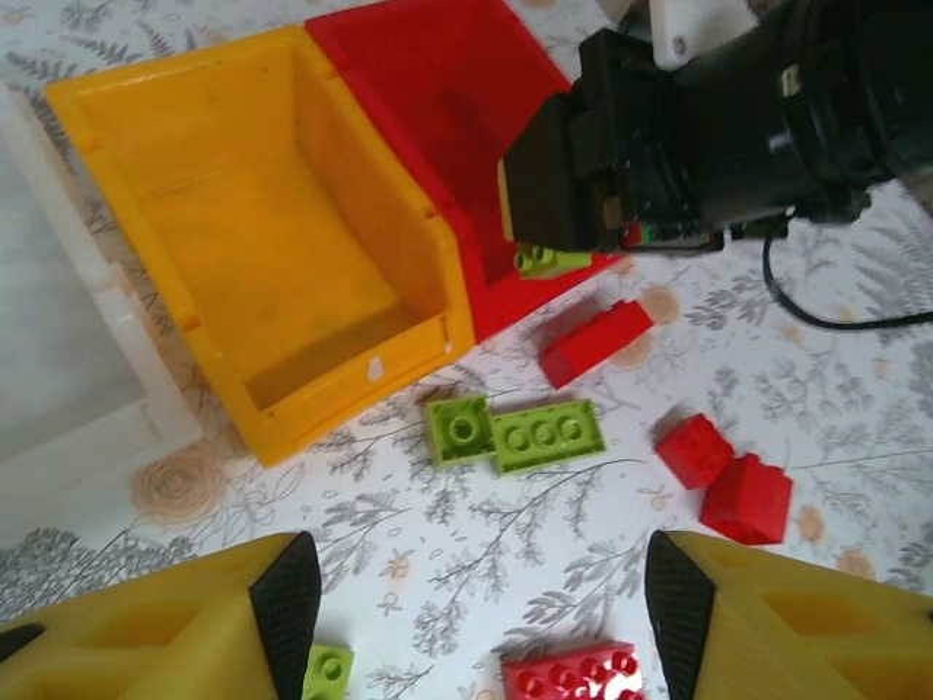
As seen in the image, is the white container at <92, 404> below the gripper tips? no
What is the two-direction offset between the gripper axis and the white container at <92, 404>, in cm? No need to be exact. left: 18 and down: 7
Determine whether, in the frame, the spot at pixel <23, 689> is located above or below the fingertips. below
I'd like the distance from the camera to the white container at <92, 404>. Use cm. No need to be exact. 26
